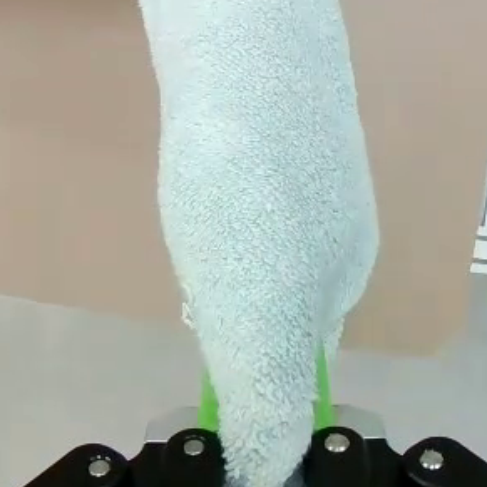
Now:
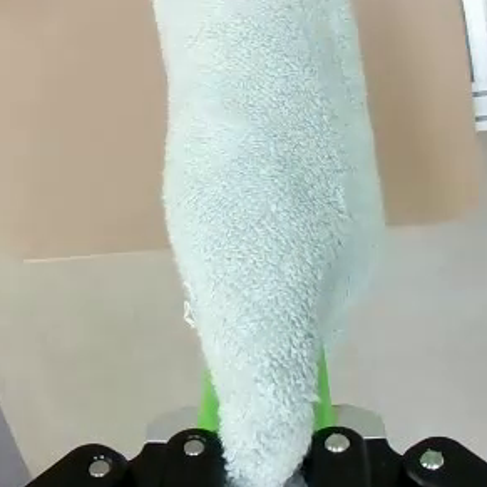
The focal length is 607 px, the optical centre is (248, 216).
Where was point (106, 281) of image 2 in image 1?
[5, 299]
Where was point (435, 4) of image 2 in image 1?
[467, 155]
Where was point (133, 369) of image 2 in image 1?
[11, 391]
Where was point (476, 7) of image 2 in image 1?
hidden
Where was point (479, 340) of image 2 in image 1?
hidden
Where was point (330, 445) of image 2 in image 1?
on the gripper
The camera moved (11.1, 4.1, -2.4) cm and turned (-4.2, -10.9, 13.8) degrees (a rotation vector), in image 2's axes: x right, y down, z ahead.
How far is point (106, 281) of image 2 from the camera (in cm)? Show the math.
Same point in image 1: (5, 299)
Lens distortion: too large to triangulate
Depth ≈ 178.1 cm
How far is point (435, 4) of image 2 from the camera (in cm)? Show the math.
Same point in image 1: (467, 155)
Lens distortion: too large to triangulate
Depth ≈ 52.8 cm
